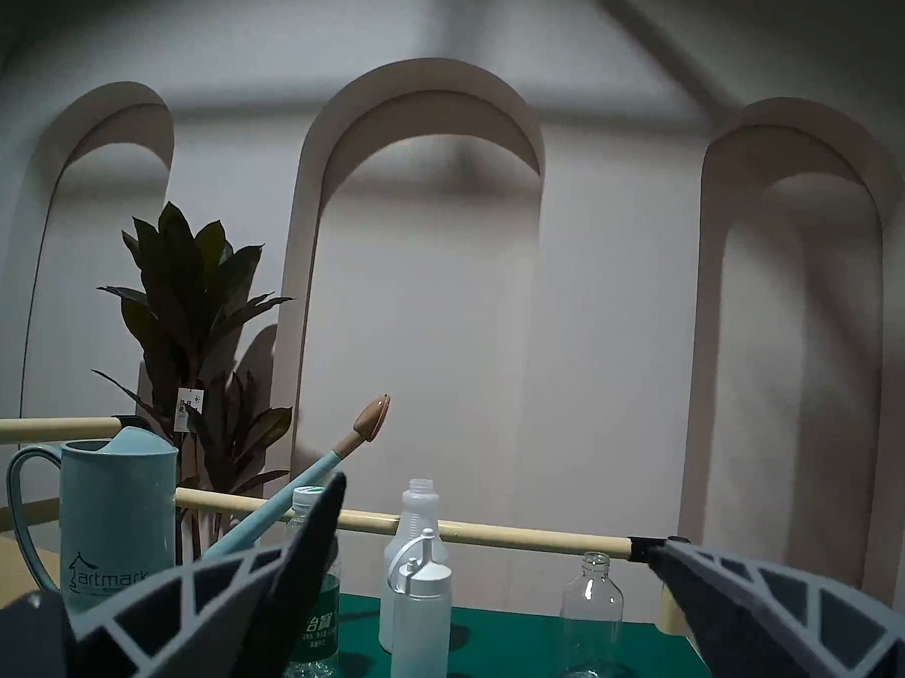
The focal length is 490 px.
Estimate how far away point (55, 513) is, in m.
0.50
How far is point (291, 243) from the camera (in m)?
1.52
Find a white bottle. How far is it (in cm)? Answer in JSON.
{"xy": [419, 582], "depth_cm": 41.2}
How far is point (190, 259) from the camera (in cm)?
120.7
